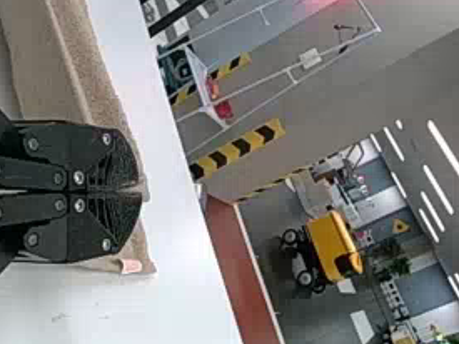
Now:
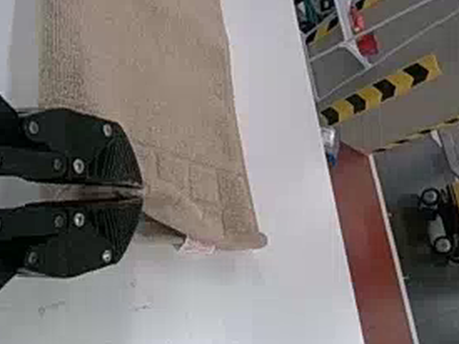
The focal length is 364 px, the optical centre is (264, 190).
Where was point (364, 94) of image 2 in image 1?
[225, 151]
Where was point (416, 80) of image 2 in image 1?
[266, 139]
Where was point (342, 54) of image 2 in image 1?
[203, 118]
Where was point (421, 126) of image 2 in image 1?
[273, 176]
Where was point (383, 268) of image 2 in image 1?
[256, 306]
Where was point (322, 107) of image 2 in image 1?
[189, 162]
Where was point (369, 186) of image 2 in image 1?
[237, 232]
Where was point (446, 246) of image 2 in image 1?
[307, 279]
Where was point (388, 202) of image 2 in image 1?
[254, 246]
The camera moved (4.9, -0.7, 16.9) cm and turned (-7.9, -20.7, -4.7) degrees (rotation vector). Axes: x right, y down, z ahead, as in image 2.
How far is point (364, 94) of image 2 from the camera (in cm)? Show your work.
Same point in image 1: (225, 151)
Lens distortion: small
Corrected for the turn = (225, 151) rotated by (7.9, 20.7, 4.7) degrees = (365, 99)
Parallax in y = 99 - 94 = 5 px, too small to triangulate
Depth ≈ 219.4 cm
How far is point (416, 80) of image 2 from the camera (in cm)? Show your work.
Same point in image 1: (266, 139)
Lens distortion: small
Corrected for the turn = (266, 139) rotated by (7.9, 20.7, 4.7) degrees = (413, 86)
Parallax in y = 86 - 80 = 6 px, too small to triangulate
Depth ≈ 203.5 cm
